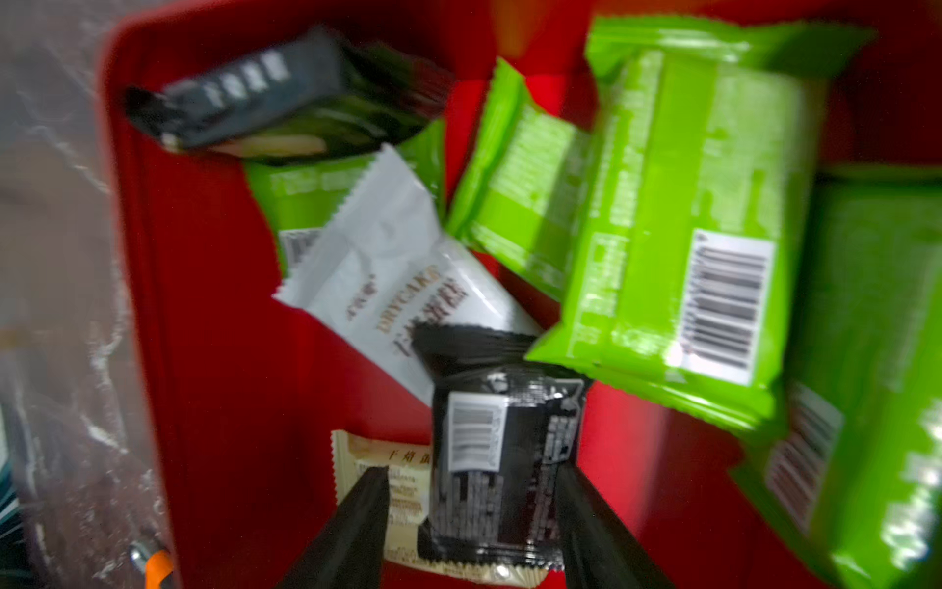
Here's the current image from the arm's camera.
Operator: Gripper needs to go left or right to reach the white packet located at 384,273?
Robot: left
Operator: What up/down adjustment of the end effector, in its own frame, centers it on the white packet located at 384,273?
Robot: 5.1 centimeters up
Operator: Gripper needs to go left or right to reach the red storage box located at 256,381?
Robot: left
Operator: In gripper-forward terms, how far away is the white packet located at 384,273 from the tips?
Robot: 2.4 centimeters
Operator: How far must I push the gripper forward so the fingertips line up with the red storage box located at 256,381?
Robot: 4.4 centimeters
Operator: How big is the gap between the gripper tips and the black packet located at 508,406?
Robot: 2.7 centimeters
